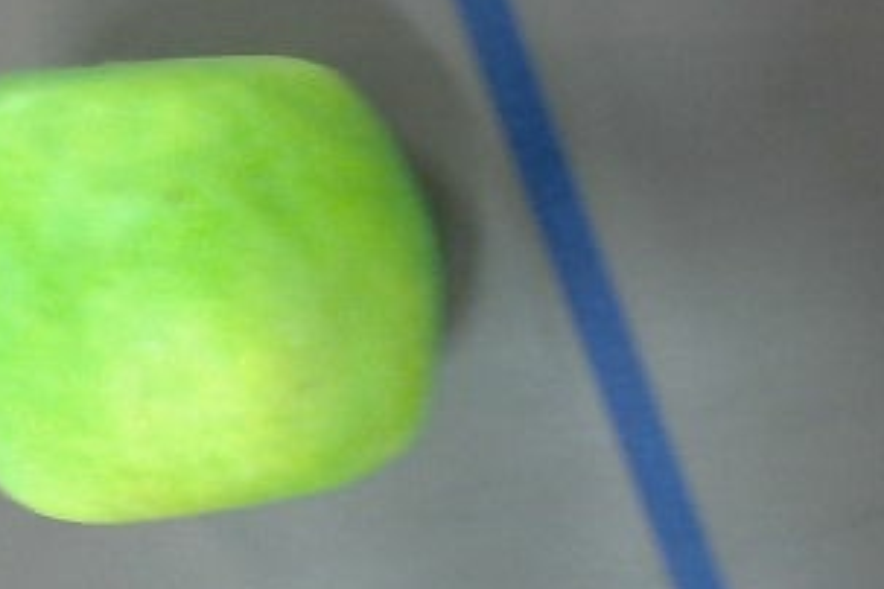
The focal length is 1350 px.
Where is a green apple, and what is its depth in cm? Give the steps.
Pixel: (182, 275)
Edges: (160, 63), (199, 510)
Apparent size = √((199 − 160)² + (510 − 63)²) = 449 px
Actual size ≈ 6.8 cm
Depth = focal length × actual size ÷ apparent size = 1350 × 6.8 ÷ 449 = 20.4 cm
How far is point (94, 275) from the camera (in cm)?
19.1
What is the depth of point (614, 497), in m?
0.265
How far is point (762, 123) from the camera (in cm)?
25.1
